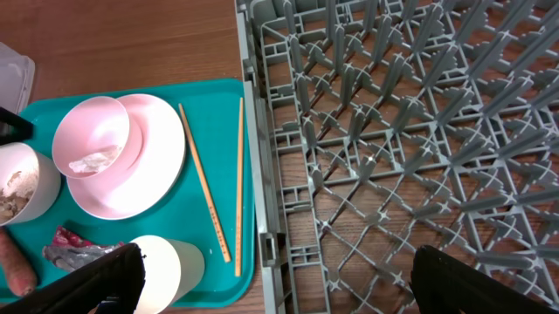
Q: Camera view: the grey dish rack at x=393, y=131 left or right of the gripper? Tell me briefly.
A: right
Q: How far does the TCP still need to travel forward to reach the level of the grey dish rack at x=393, y=131? A rough figure will do. Tell me briefly.
A: I'd say 25 centimeters.
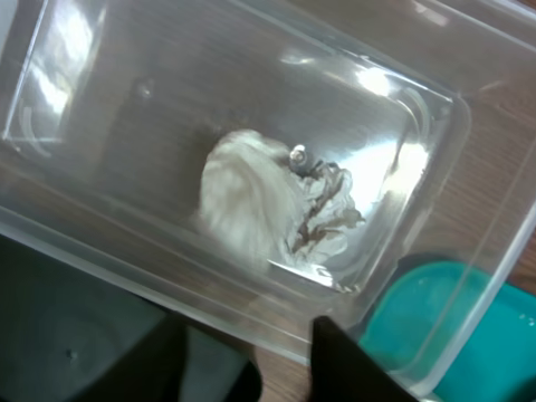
Q: Camera view: the black tray at x=5, y=325 left or right of the gripper? Tell me briefly.
A: left
Q: How far does the TCP still need to travel forward to reach the level of the black tray at x=5, y=325? A rough figure will do. Tell me briefly.
A: I'd say 14 centimeters.
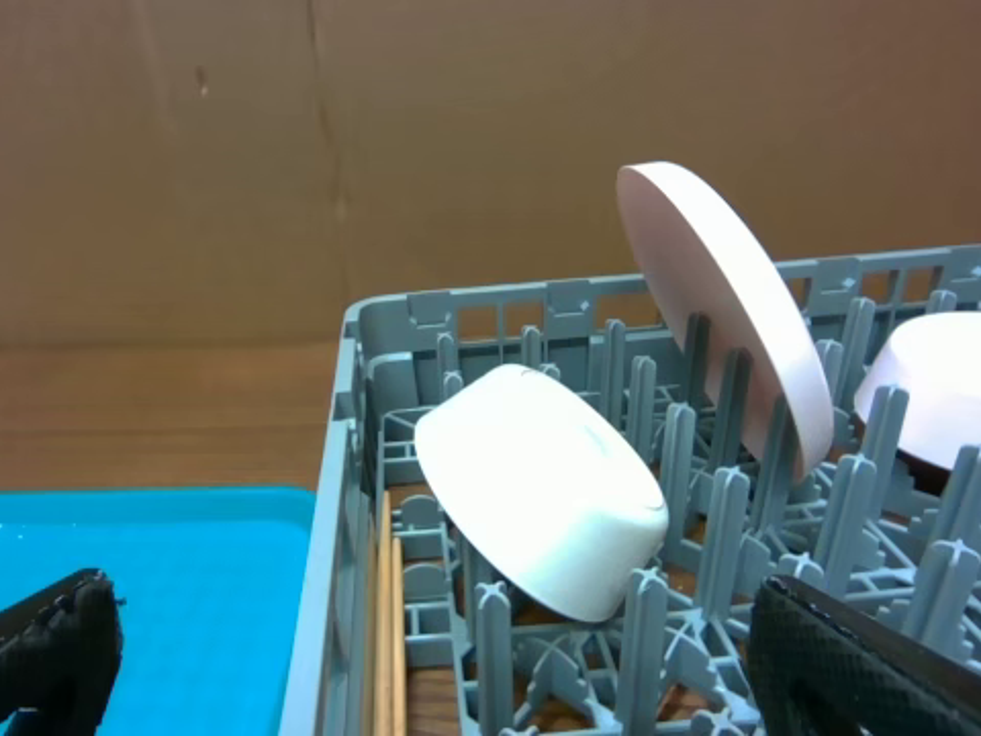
Q: Camera view: the chopsticks at x=393, y=634 left or right of the gripper? Tell me briefly.
A: left
Q: How far does the TCP still need to travel forward to reach the level of the chopsticks at x=393, y=634? A rough figure will do. Tell me briefly.
A: I'd say 14 centimeters.
